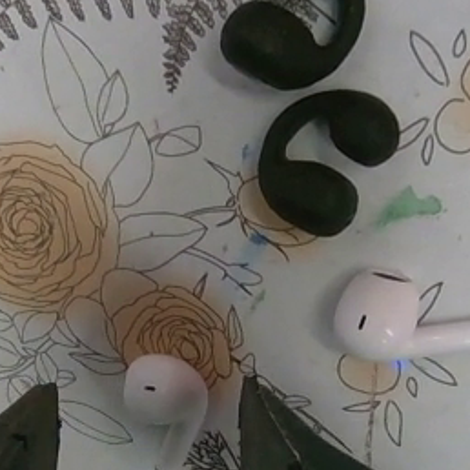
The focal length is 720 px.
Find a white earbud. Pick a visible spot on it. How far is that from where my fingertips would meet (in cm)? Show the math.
Where the fingertips would meet: at (148, 402), depth ≈ 14.9 cm
White earbud: at (164, 392), depth ≈ 15.2 cm
Forward = object depth − fingertip depth = 15.2 − 14.9 = 0.3 cm
Right of the fingertips ≈ 0.3 cm
Down from the fingertips ≈ -0.2 cm
Straight-line distance = √(forward² + right² + down²) = √(0.3² + 0.3² + (-0.2)²) = 0.5 cm
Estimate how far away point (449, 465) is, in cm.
15.3
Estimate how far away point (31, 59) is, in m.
0.148
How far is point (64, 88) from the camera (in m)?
0.148
